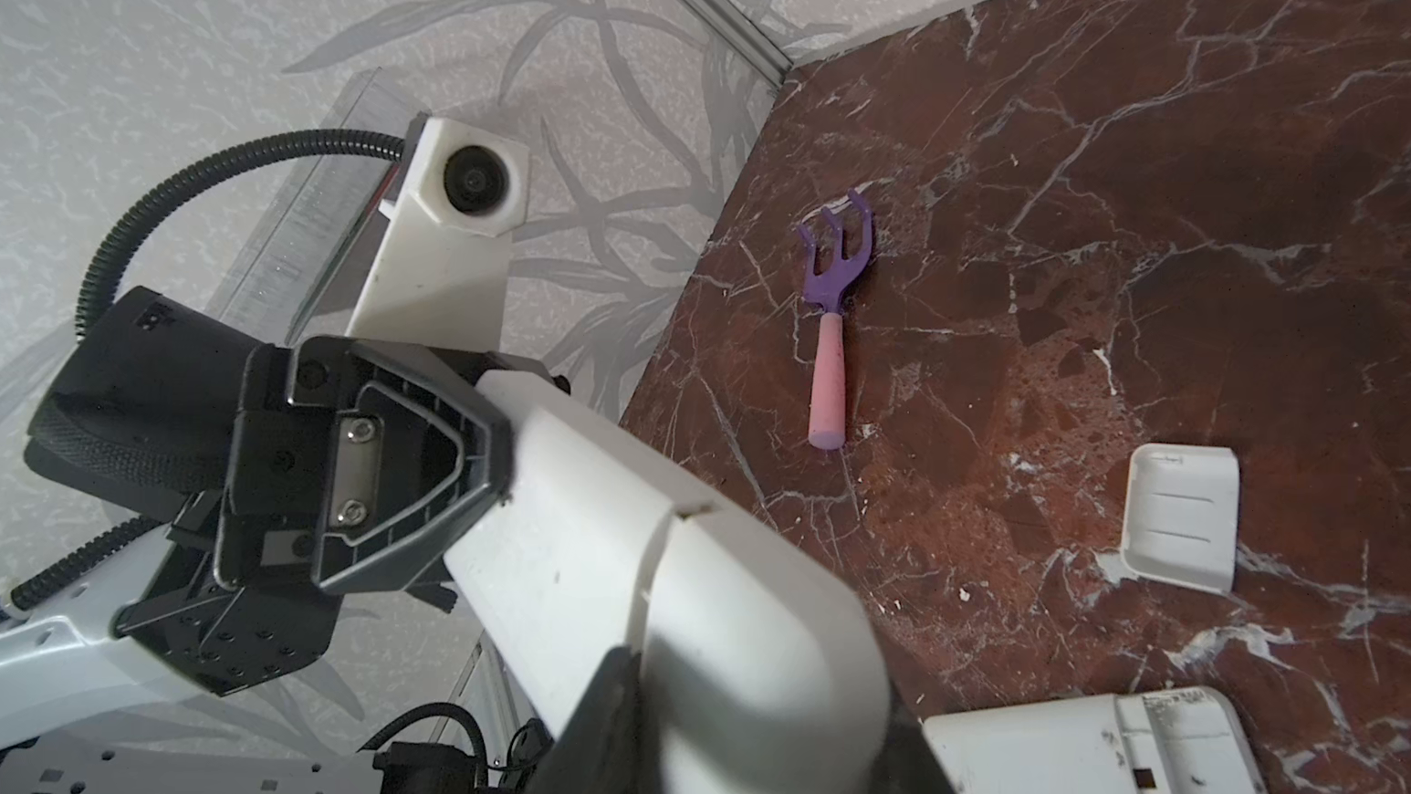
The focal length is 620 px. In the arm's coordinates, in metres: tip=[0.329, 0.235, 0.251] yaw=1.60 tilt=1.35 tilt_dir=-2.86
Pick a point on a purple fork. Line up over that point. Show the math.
Purple fork: at (826, 284)
Spot straight below the gripper: (726, 677)
Gap right in the picture ≈ -0.126 m, after correcting for the viewing angle (in raw pixels, the point is right of the landing spot)
Gap up in the picture ≈ 0.354 m
Picture right, in the arm's axes = (cos(yaw), sin(yaw)) = (cos(1.60), sin(1.60)) = (-0.029, 1.000)
Picture up, in the arm's axes = (-sin(yaw), cos(yaw)) = (-1.000, -0.029)
Move = gap right × picture right + gap up × picture up = -0.126 × (-0.029, 1.000) + 0.354 × (-1.000, -0.029) = (-0.350, -0.136) m
New position = tip + move = (0.329, 0.235) + (-0.350, -0.136) = (-0.021, 0.099) m
Length of the move = √((-0.350)² + (-0.136)²) = 0.375 m
Already lined up (within 0.02 m)? 0.375 ≥ 0.02, so no
